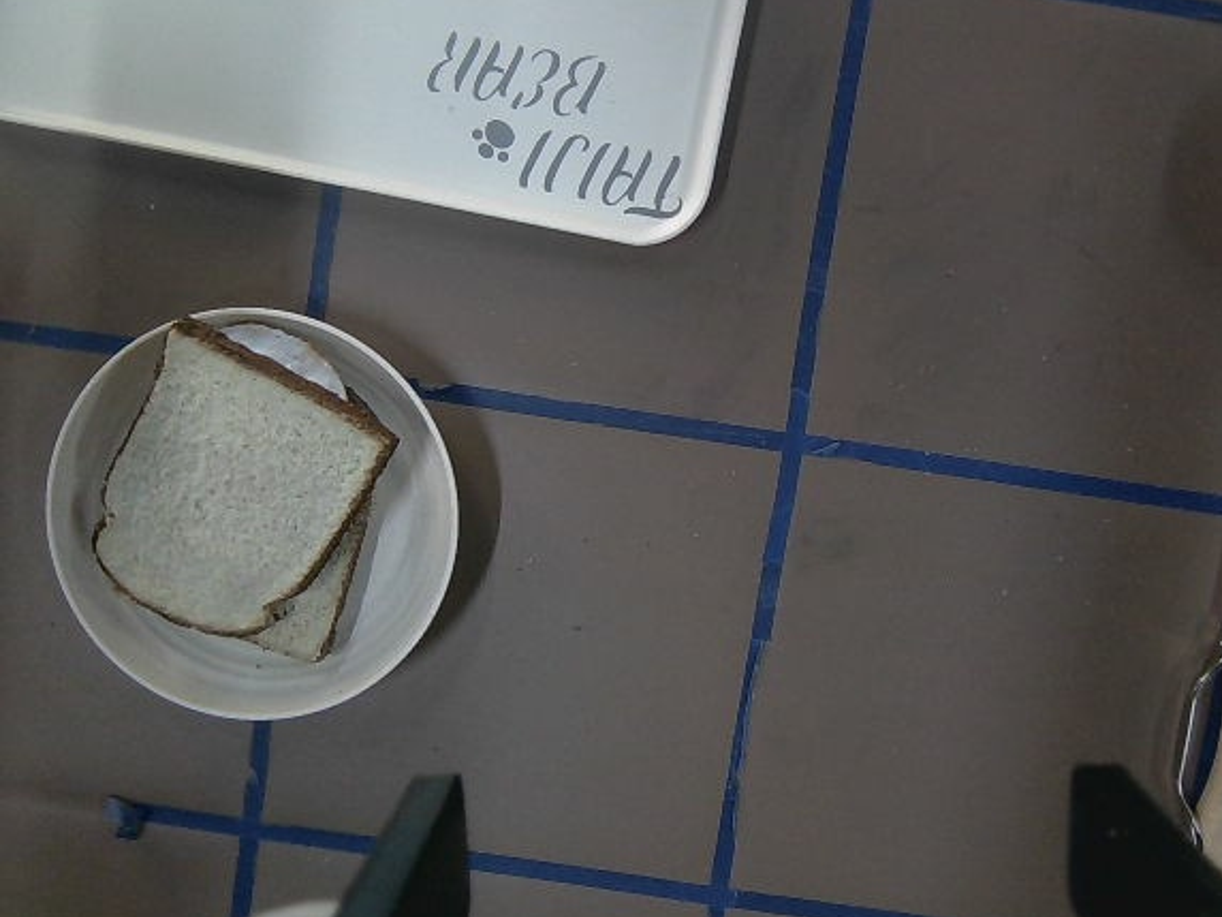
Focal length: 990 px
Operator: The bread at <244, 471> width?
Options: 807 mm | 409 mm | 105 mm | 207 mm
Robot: 105 mm
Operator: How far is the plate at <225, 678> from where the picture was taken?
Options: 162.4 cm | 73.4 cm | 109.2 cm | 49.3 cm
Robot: 49.3 cm
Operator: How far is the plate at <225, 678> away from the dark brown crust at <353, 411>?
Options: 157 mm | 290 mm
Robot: 157 mm
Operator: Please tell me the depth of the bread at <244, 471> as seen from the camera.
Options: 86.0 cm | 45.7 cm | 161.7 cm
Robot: 45.7 cm
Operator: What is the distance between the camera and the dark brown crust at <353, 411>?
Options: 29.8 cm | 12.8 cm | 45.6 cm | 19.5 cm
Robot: 45.6 cm
